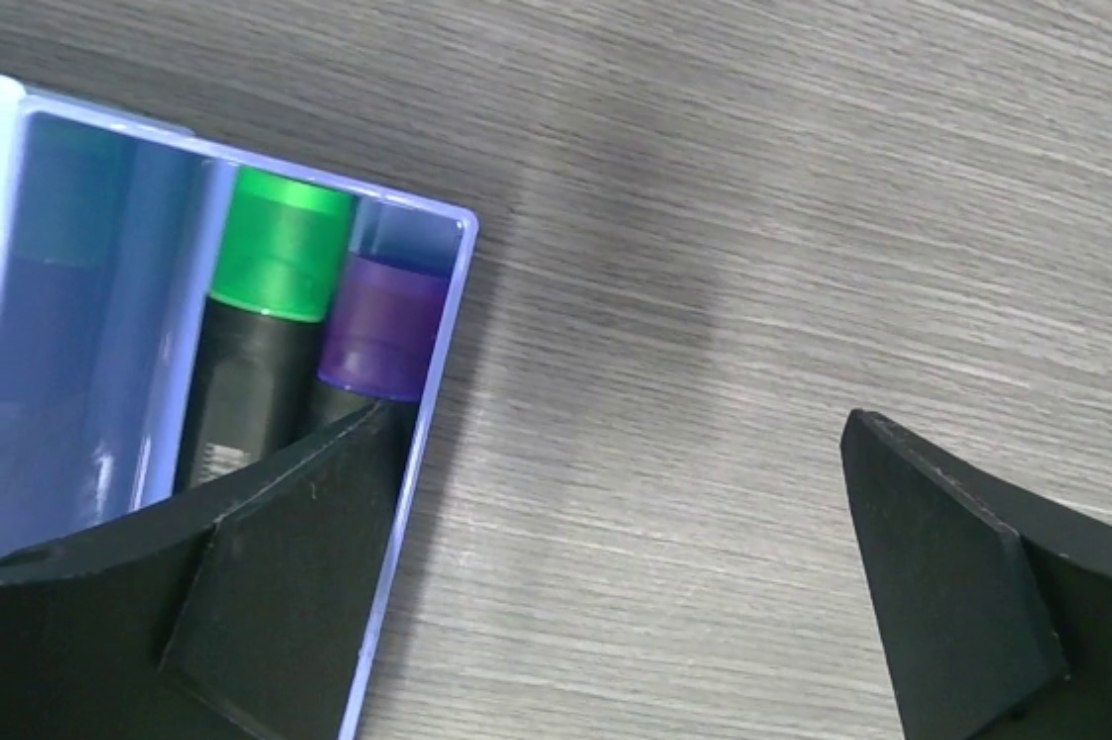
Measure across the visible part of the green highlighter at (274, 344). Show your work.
True size ≈ 2.7 cm
Opposite edges: (202, 326), (319, 356)
Size in pixels = √((319 − 202)² + (356 − 326)²) = 121 px
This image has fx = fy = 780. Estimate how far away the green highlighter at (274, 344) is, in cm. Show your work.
Distance from the camera = focal length × true size ÷ size in pixels = 780 × 2.7 ÷ 121 = 17.4 cm
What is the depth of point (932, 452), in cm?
11.8
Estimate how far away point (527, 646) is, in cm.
22.6
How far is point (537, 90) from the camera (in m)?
0.20
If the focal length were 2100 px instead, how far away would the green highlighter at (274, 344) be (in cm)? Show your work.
Distance from the camera = focal length × true size ÷ size in pixels = 2100 × 2.7 ÷ 121 = 46.9 cm
